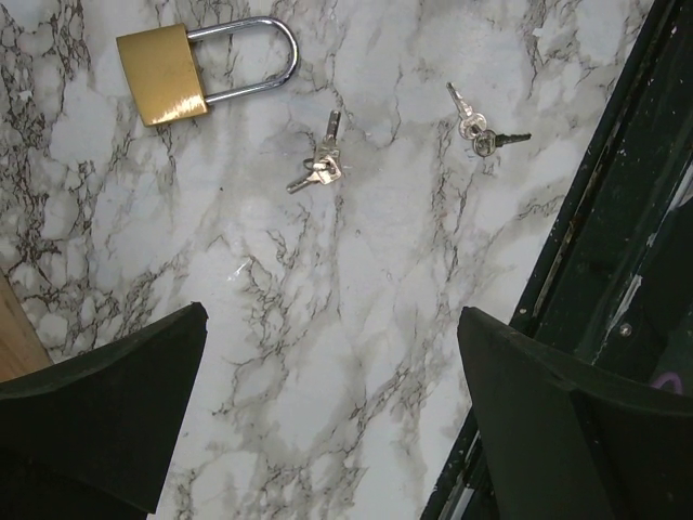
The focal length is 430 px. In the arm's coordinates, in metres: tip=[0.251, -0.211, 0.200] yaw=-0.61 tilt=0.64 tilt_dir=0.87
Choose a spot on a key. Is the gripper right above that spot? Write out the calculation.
Key: at (323, 167)
Where the gripper would land: (325, 233)
Gap right in the picture ≈ -0.001 m
Gap up in the picture ≈ 0.050 m
Picture right, in the arm's axes = (cos(yaw), sin(yaw)) = (cos(-0.61), sin(-0.61)) = (0.820, -0.573)
Picture up, in the arm's axes = (-sin(yaw), cos(yaw)) = (0.573, 0.820)
Move = gap right × picture right + gap up × picture up = -0.001 × (0.820, -0.573) + 0.050 × (0.573, 0.820) = (0.028, 0.042) m
Target = tip + move = (0.251, -0.211) + (0.028, 0.042) = (0.279, -0.169) m
Distance to move = √(0.028² + 0.042²) = 0.050 m
Lined up (within 0.02 m)? 0.050 ≥ 0.02, so no
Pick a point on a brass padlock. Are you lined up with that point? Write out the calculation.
Brass padlock: at (157, 59)
Where the gripper would land: (325, 233)
Gap right in the picture ≈ -0.107 m
Gap up in the picture ≈ 0.120 m
Picture right, in the arm's axes = (cos(yaw), sin(yaw)) = (cos(-0.61), sin(-0.61)) = (0.820, -0.573)
Picture up, in the arm's axes = (-sin(yaw), cos(yaw)) = (0.573, 0.820)
Move = gap right × picture right + gap up × picture up = -0.107 × (0.820, -0.573) + 0.120 × (0.573, 0.820) = (-0.019, 0.160) m
Target = tip + move = (0.251, -0.211) + (-0.019, 0.160) = (0.232, -0.051) m
Distance to move = √((-0.019)² + 0.160²) = 0.161 m
Lined up (within 0.02 m)? 0.161 ≥ 0.02, so no
